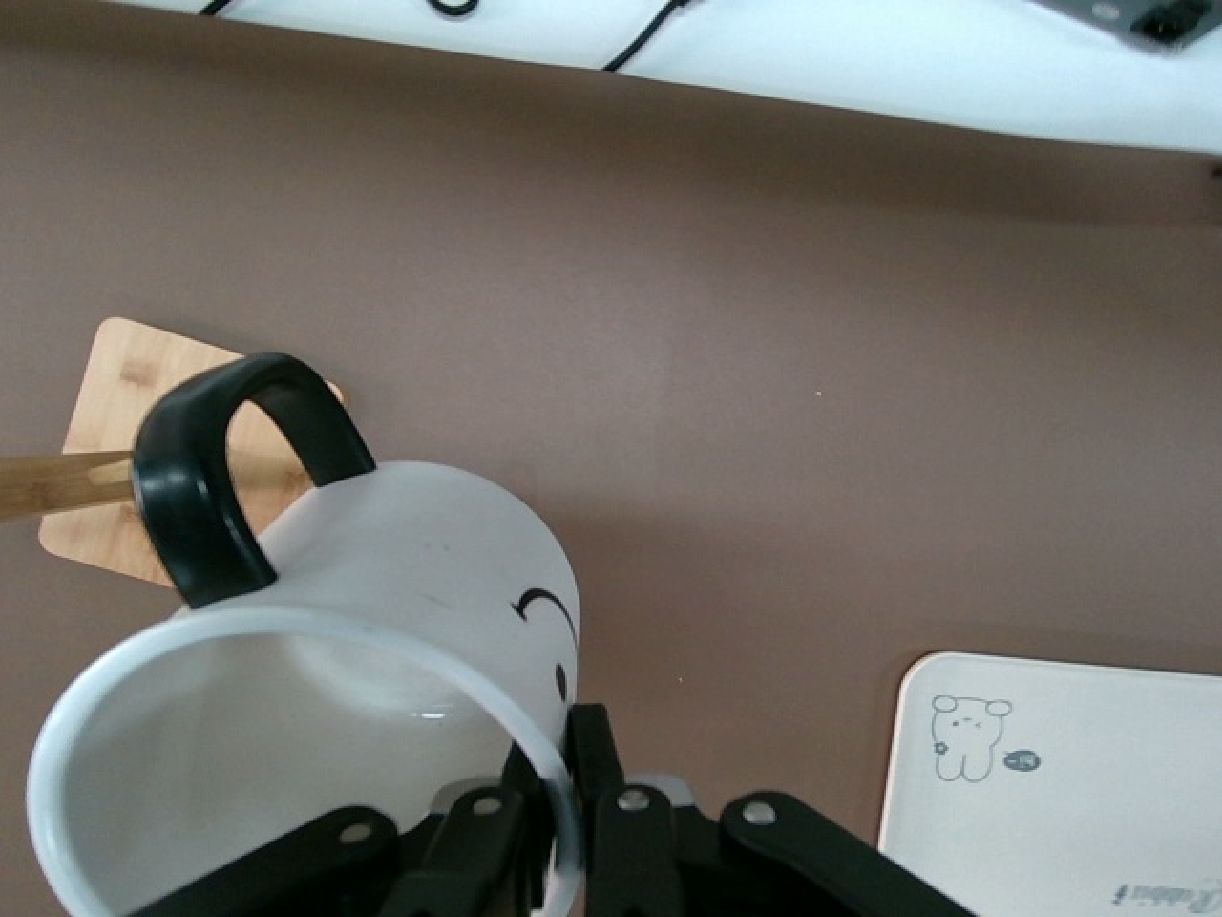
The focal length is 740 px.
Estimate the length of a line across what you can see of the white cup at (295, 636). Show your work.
Actual size ≈ 8.2 cm
Edges: (136, 636), (577, 636)
Apparent size = 577 - 136 = 441 px
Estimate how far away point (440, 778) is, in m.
0.188
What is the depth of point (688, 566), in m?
0.511
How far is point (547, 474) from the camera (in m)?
0.502
